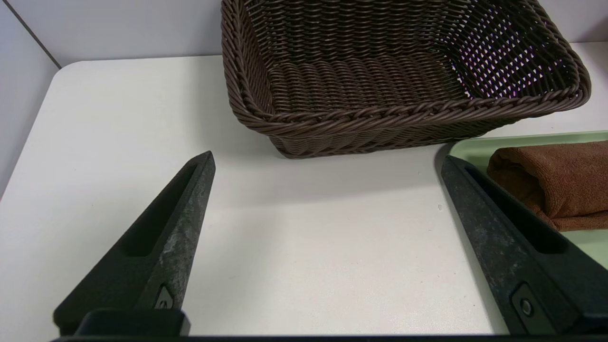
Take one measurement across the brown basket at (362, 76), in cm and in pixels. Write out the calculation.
Physical size: about 29.1 cm
Opposite edges: (226, 79), (589, 79)
Size in pixels = 589 - 226 = 363 px
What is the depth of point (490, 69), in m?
0.33
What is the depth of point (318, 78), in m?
0.36
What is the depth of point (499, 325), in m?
0.24
